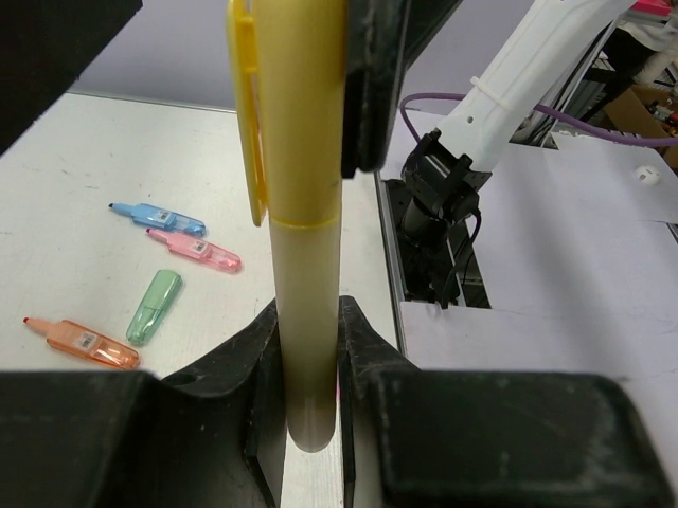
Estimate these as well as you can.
- d(the spot at pixel 338,86, the spot at pixel 372,291) (mm): 439
- distance camera to the spot at pixel 576,84 (mm): 660
- farther of the spot at pixel 338,86 and the spot at pixel 452,270: spot at pixel 452,270
- true distance the spot at pixel 452,270 to the spot at pixel 176,255 (mm): 335
